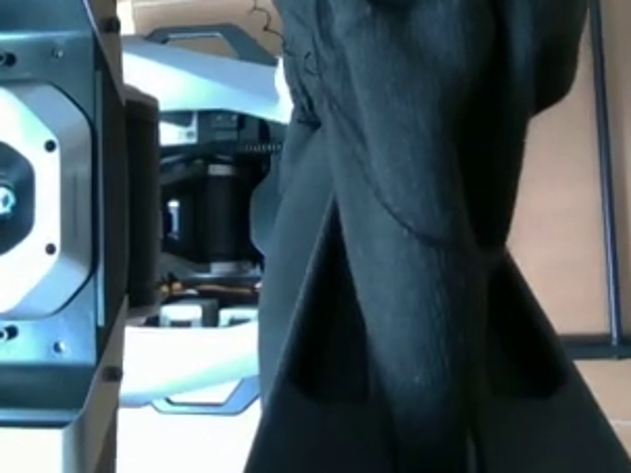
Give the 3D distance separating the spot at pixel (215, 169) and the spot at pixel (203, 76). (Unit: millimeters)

157 mm

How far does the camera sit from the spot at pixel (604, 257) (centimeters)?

117.5 cm

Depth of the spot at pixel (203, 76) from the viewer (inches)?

44.1 in

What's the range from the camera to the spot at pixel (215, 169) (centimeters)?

114.9 cm

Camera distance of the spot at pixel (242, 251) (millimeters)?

1139 mm

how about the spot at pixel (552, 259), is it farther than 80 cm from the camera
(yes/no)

yes

